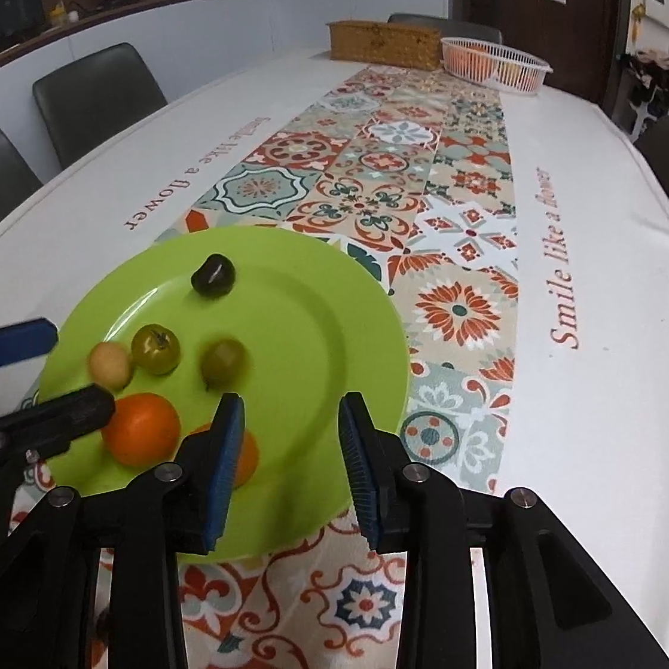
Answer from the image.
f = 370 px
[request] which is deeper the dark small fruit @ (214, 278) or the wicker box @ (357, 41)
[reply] The wicker box.
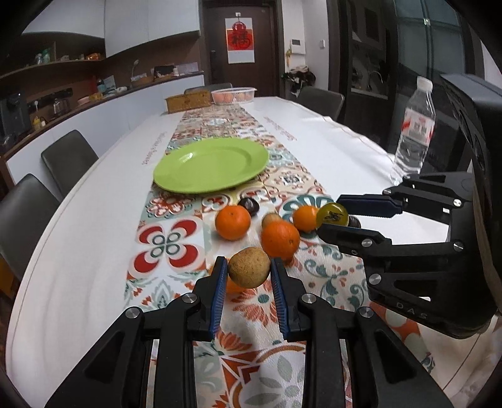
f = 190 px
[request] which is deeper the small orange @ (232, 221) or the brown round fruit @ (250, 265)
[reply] The small orange.
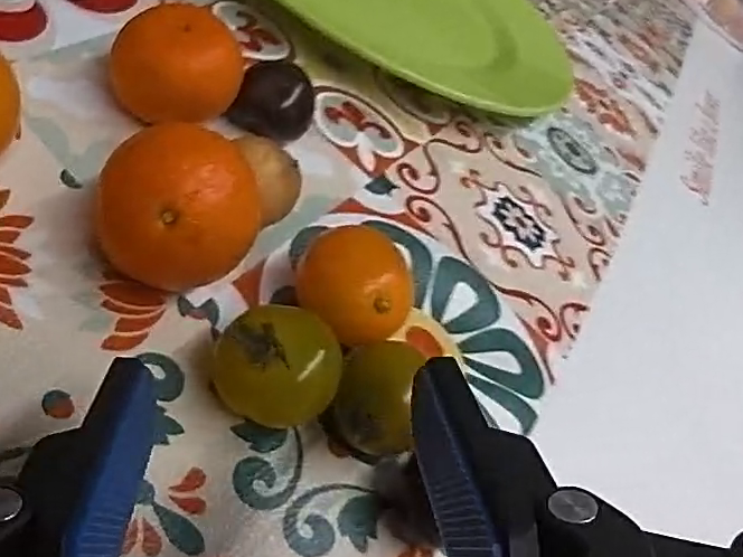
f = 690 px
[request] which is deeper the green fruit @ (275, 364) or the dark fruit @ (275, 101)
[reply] The dark fruit.
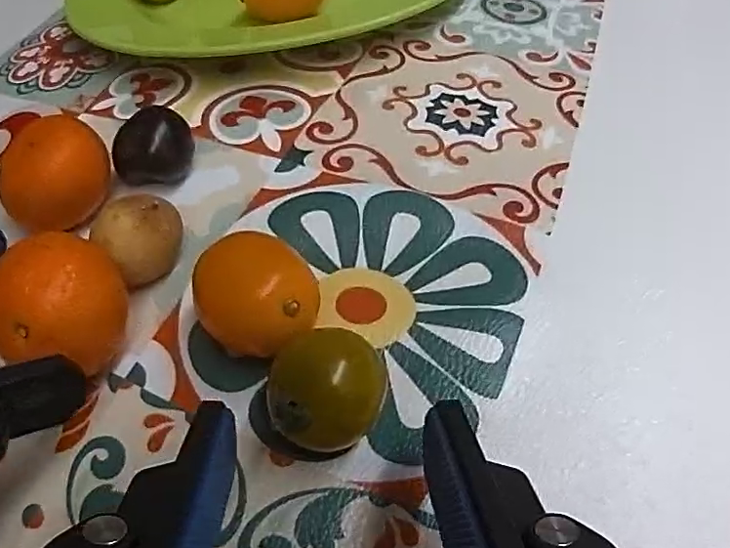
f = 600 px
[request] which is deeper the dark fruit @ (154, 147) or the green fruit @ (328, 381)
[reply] The dark fruit.
